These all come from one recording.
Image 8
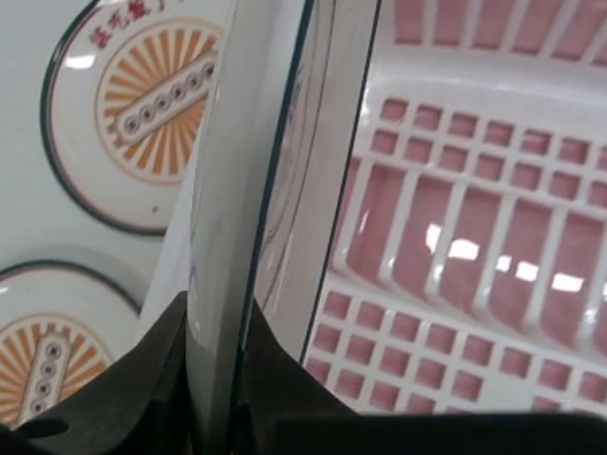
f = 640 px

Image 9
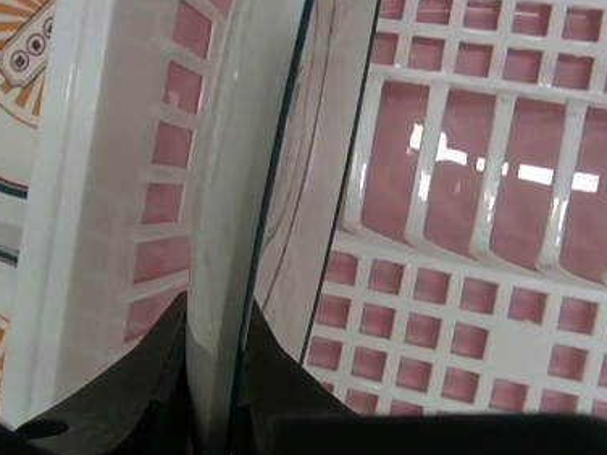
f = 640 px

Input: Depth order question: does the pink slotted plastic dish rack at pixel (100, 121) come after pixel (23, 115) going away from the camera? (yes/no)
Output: no
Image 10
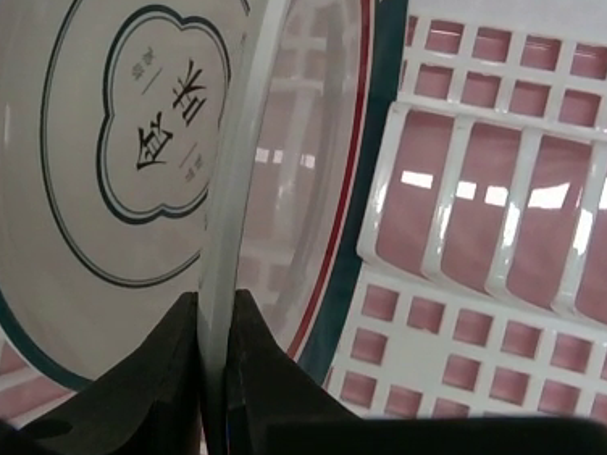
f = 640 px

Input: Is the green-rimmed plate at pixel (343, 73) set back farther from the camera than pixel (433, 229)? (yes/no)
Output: no
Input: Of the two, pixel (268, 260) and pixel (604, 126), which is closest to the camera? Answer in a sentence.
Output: Looking at pixel (268, 260) and pixel (604, 126), what sits nearer the lens is pixel (268, 260).
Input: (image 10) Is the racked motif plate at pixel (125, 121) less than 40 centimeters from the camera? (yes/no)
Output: yes
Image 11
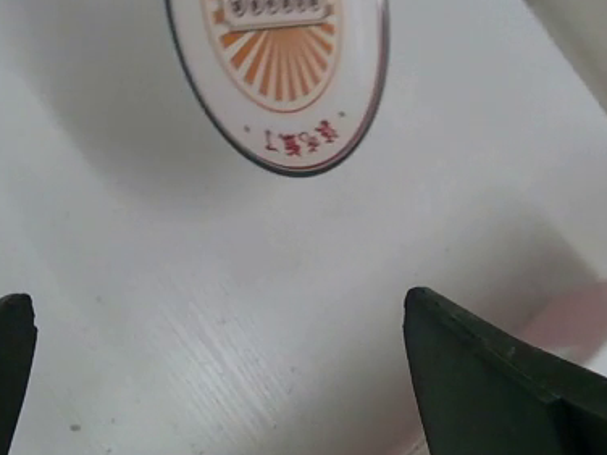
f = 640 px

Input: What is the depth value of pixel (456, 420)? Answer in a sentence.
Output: The camera is separated from pixel (456, 420) by 11.6 centimeters.
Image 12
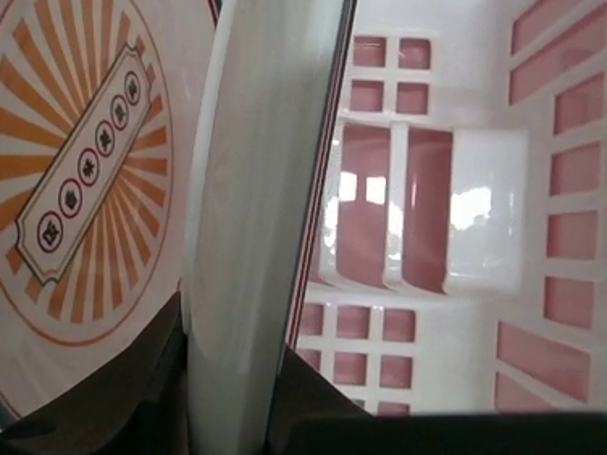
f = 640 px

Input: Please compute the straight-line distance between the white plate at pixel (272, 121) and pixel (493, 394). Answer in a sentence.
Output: In the real scene, the white plate at pixel (272, 121) and pixel (493, 394) are separated by 20.8 centimeters, point to point.
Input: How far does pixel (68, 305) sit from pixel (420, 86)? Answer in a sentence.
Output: The straight-line distance between pixel (420, 86) and pixel (68, 305) is 18.0 centimeters.
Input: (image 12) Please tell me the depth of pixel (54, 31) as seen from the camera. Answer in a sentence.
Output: The z-distance from the camera to pixel (54, 31) is 15.9 centimeters.
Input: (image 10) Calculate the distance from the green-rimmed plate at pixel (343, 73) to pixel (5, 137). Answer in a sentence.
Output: Between the green-rimmed plate at pixel (343, 73) and pixel (5, 137), the distance is 11.0 centimeters.
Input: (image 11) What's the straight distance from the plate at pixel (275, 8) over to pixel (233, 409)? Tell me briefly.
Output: Straight-line distance, the plate at pixel (275, 8) to pixel (233, 409): 24.4 centimeters.
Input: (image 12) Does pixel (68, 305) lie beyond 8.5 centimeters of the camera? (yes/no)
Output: yes
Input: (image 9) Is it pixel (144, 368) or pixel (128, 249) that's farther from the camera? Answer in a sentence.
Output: For pixel (144, 368) versus pixel (128, 249), the deeper object is pixel (128, 249).
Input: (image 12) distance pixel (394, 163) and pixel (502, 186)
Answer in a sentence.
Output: The estimated distance from pixel (502, 186) to pixel (394, 163) is 4.6 centimeters.
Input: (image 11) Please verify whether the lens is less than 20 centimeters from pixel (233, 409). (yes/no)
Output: no
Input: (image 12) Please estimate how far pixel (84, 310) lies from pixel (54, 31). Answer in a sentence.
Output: The Euclidean distance from pixel (84, 310) to pixel (54, 31) measures 7.9 centimeters.
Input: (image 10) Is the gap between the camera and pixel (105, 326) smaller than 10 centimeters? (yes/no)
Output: no
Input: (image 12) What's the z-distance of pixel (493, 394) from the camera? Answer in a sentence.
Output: From where the picture was taken, pixel (493, 394) is about 26.1 centimeters away.
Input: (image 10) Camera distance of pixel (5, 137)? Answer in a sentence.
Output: Seen from the camera, pixel (5, 137) lies at a depth of 14.5 centimeters.
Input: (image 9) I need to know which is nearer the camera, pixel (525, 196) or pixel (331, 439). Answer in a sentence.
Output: Between pixel (525, 196) and pixel (331, 439), the one closer to the camera is pixel (331, 439).
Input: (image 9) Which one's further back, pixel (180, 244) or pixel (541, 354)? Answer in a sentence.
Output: Given pixel (180, 244) and pixel (541, 354), the farther one from the lens is pixel (541, 354).
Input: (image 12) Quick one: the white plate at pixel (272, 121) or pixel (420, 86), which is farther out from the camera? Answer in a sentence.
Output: Of pixel (420, 86) and the white plate at pixel (272, 121), the more remote from the camera is pixel (420, 86).
